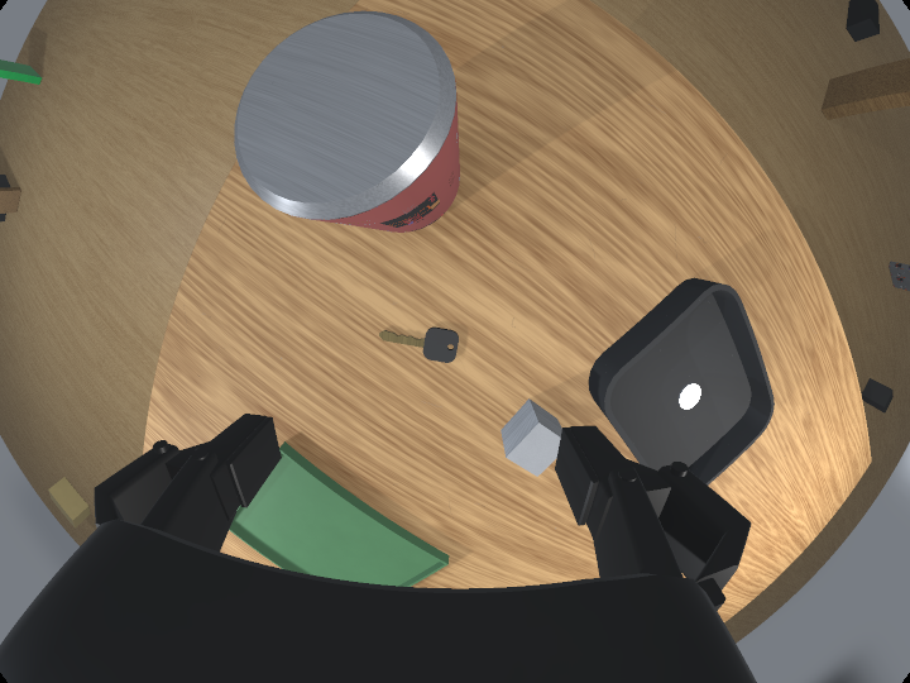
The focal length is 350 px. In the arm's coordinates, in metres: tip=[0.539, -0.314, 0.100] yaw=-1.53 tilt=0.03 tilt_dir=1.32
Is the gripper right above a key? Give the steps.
Key: at (429, 343)
Spot straight below the gripper: (439, 339)
Offset right in the picture ≈ -0.006 m
Offset up in the picture ≈ -0.003 m
Picture right, in the arm's axes = (cos(yaw), sin(yaw)) = (cos(-1.53), sin(-1.53)) = (0.041, -0.999)
Picture up, in the arm's axes = (-sin(yaw), cos(yaw)) = (0.999, 0.041)
Move = offset right * picture right + offset up * picture up = -0.006 * (0.041, -0.999) + (-0.003) * (0.999, 0.041) = (-0.003, 0.006) m
Goal = tip + move = (0.539, -0.314) + (-0.003, 0.006) = (0.536, -0.308) m
Length of the move = sqrt((-0.003)^2 + 0.006^2) = 0.007 m
Lined up (within 0.02 m)? 0.007 < 0.02, so yes
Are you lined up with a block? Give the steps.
Block: at (532, 438)
Spot straight below the gripper: (439, 339)
Offset right in the picture ≈ 0.056 m
Offset up in the picture ≈ -0.049 m
Picture right, in the arm's axes = (cos(yaw), sin(yaw)) = (cos(-1.53), sin(-1.53)) = (0.041, -0.999)
Picture up, in the arm's axes = (-sin(yaw), cos(yaw)) = (0.999, 0.041)
Move = offset right * picture right + offset up * picture up = 0.056 * (0.041, -0.999) + (-0.049) * (0.999, 0.041) = (-0.047, -0.058) m
Goal = tip + move = (0.539, -0.314) + (-0.047, -0.058) = (0.492, -0.372) m
Length of the move = sqrt((-0.047)^2 + (-0.058)^2) = 0.075 m
Lined up (within 0.02 m)? 0.075 >= 0.02, so no
